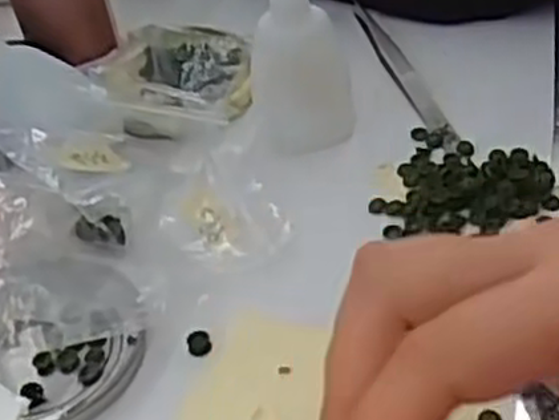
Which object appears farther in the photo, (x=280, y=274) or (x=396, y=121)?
(x=396, y=121)

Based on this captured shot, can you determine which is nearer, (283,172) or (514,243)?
(514,243)

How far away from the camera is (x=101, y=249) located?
385 millimetres

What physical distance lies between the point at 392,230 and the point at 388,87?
0.096 m

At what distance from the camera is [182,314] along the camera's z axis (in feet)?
1.164

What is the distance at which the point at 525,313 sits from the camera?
0.180m

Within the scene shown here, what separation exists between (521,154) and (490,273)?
214mm

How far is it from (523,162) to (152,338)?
6.81 inches

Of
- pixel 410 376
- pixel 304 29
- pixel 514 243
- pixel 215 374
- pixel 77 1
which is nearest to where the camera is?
pixel 410 376

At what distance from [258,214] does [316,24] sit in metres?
0.087

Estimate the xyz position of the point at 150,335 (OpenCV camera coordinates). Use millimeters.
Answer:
(-46, 47, 352)

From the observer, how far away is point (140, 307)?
0.358 metres

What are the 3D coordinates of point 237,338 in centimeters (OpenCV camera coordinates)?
(-1.5, 4.8, 34.9)

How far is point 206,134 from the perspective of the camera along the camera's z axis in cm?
42.6

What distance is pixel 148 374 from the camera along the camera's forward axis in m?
0.343

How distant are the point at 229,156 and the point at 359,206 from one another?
68 millimetres

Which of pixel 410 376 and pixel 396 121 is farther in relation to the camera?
pixel 396 121

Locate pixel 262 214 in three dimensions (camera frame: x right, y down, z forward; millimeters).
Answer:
(-6, 2, 381)

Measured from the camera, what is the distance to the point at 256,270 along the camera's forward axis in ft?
1.204

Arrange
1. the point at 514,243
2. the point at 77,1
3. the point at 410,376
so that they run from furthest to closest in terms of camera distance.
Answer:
the point at 77,1 → the point at 514,243 → the point at 410,376

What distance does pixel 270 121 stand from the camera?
1.329 ft

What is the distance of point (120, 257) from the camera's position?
1.250ft
